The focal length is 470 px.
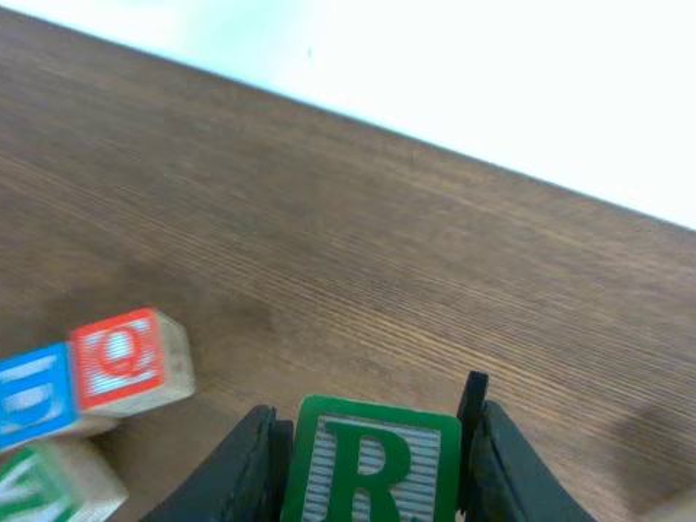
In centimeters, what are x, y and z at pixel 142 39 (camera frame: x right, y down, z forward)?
(-11.4, -12.3, 25.9)

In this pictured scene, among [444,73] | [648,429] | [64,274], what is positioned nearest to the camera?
[648,429]

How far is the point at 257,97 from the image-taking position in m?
0.241

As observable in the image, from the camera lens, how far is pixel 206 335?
198mm

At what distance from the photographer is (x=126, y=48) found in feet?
0.847

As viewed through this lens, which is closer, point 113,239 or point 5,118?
point 113,239

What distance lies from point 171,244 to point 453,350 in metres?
0.132

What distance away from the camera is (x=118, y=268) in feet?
0.691

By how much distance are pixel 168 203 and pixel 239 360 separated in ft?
0.275

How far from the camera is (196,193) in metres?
0.223

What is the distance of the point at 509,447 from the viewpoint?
0.240 ft

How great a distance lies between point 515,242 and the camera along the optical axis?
206mm

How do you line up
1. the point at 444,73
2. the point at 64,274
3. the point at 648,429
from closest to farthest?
the point at 648,429, the point at 64,274, the point at 444,73

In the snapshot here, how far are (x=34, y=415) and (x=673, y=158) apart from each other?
28.2 centimetres

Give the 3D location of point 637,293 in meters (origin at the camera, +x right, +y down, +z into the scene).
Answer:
(0.121, 0.014, 0.196)

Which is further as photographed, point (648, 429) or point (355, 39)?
point (355, 39)

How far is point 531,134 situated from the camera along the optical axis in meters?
0.225

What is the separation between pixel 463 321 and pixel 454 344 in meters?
0.011

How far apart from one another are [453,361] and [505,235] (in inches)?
2.41

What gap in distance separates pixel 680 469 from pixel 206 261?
0.669ft

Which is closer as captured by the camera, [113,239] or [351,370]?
[351,370]

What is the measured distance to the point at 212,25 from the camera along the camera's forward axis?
10.17 inches

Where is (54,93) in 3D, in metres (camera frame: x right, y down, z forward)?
(-0.157, -0.090, 0.249)
